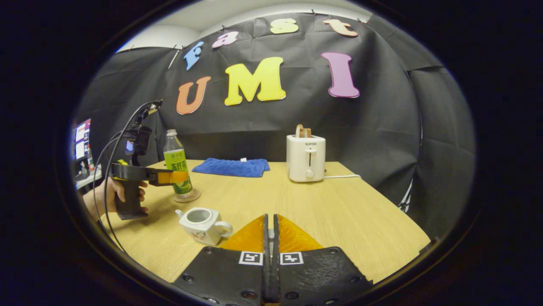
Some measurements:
The folded blue cloth at pixel (231,167) is farther from the camera than the white teapot at pixel (202,223) by 441 millimeters.
The image puts the wooden table at pixel (339,212) at a depth of 253 millimeters.
The camera is separated from the surface at (218,134) by 729 millimeters.
The white toaster at pixel (306,158) sits 425 millimeters from the camera.
